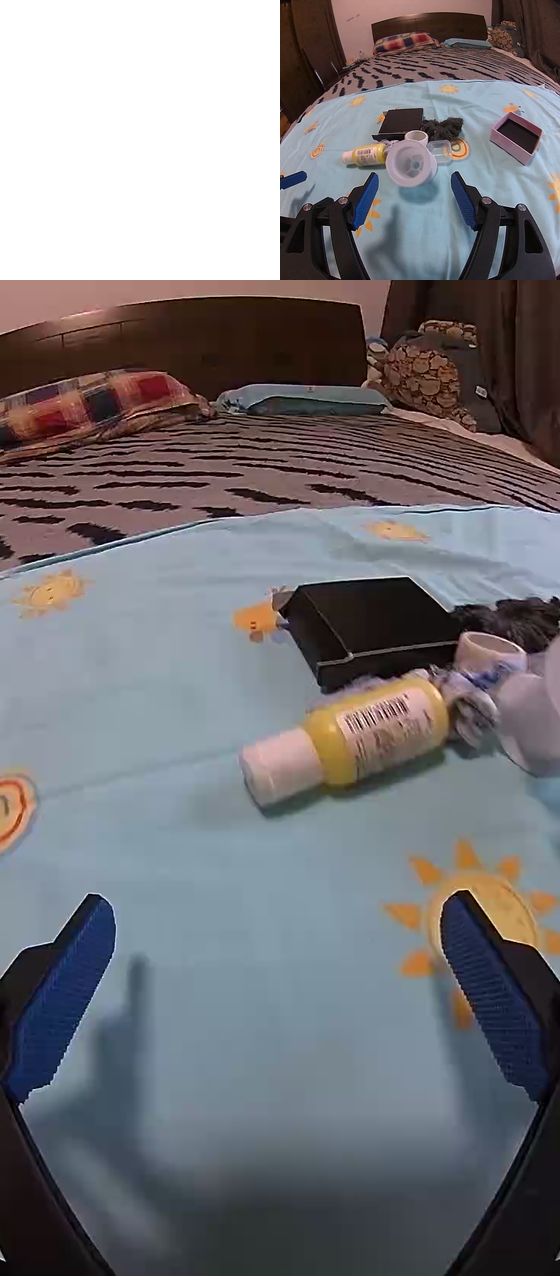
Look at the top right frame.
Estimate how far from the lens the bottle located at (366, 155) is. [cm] approx. 18.1 cm
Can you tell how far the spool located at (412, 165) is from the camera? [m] approx. 0.138 m
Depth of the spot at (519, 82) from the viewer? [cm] approx. 38.4 cm
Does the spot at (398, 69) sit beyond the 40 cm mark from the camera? yes
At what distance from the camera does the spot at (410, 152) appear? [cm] approx. 13.8 cm
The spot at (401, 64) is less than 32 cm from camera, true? no
